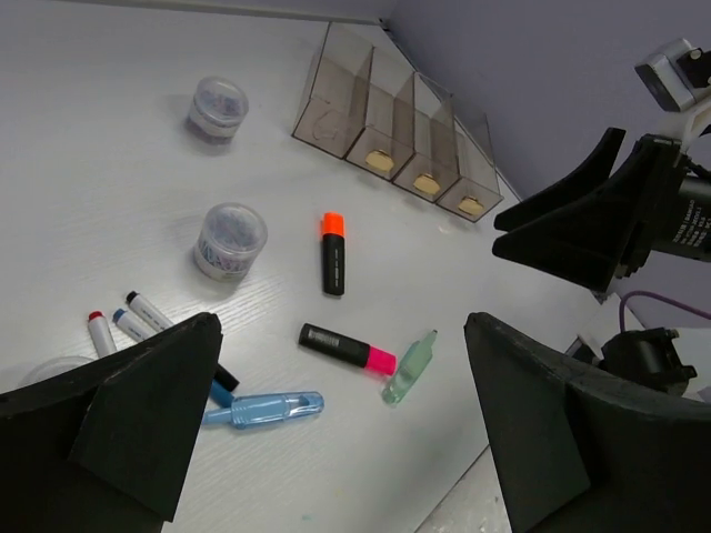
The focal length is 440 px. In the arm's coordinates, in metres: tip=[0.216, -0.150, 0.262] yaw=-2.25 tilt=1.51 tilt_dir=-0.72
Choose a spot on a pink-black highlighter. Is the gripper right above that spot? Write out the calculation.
Pink-black highlighter: pixel (344, 349)
Going straight down, the gripper lands at: (195, 462)
Gap right in the picture: about 0.122 m
Gap up in the picture: about 0.116 m
Picture right, in the arm's axes = (cos(yaw), sin(yaw)) = (cos(-2.25), sin(-2.25)) = (-0.628, -0.778)
Picture up, in the arm's axes = (-sin(yaw), cos(yaw)) = (0.778, -0.628)
Move = gap right * picture right + gap up * picture up = 0.122 * (-0.628, -0.778) + 0.116 * (0.778, -0.628) = (0.014, -0.168) m
Target = tip + move = (0.216, -0.150) + (0.014, -0.168) = (0.230, -0.318) m
Distance to move = sqrt(0.014^2 + (-0.168)^2) = 0.169 m
Lined up (within 0.02 m)? 0.169 >= 0.02, so no
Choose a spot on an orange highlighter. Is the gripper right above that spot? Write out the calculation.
Orange highlighter: pixel (331, 227)
Going straight down, the gripper lands at: (195, 462)
Gap right in the picture: about 0.100 m
Gap up in the picture: about 0.269 m
Picture right, in the arm's axes = (cos(yaw), sin(yaw)) = (cos(-2.25), sin(-2.25)) = (-0.628, -0.778)
Picture up, in the arm's axes = (-sin(yaw), cos(yaw)) = (0.778, -0.628)
Move = gap right * picture right + gap up * picture up = 0.100 * (-0.628, -0.778) + 0.269 * (0.778, -0.628) = (0.146, -0.247) m
Target = tip + move = (0.216, -0.150) + (0.146, -0.247) = (0.362, -0.397) m
Distance to move = sqrt(0.146^2 + (-0.247)^2) = 0.287 m
Lined up (within 0.02 m)? 0.287 >= 0.02, so no
